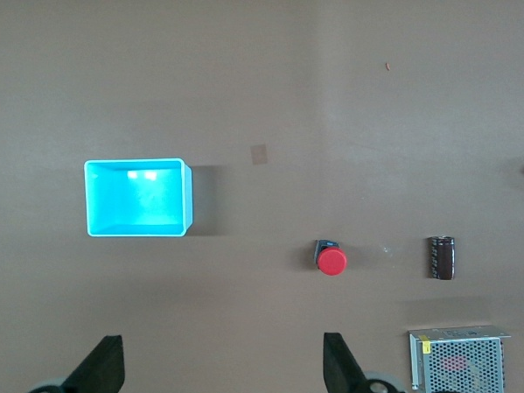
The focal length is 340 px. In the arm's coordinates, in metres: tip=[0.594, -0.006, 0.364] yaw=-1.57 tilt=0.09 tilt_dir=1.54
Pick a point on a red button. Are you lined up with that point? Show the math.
Red button: at (332, 258)
Where the gripper would land: (261, 232)
Offset right in the picture ~ 0.099 m
Offset up in the picture ~ -0.025 m
Picture right, in the arm's axes = (cos(yaw), sin(yaw)) = (cos(-1.57), sin(-1.57)) = (0.001, -1.000)
Picture up, in the arm's axes = (-sin(yaw), cos(yaw)) = (1.000, 0.001)
Move = offset right * picture right + offset up * picture up = 0.099 * (0.001, -1.000) + (-0.025) * (1.000, 0.001) = (-0.025, -0.099) m
New position = tip + move = (0.594, -0.006) + (-0.025, -0.099) = (0.569, -0.105) m
Length of the move = sqrt((-0.025)**2 + (-0.099)**2) = 0.102 m
Lined up (within 0.02 m)? 0.102 >= 0.02, so no
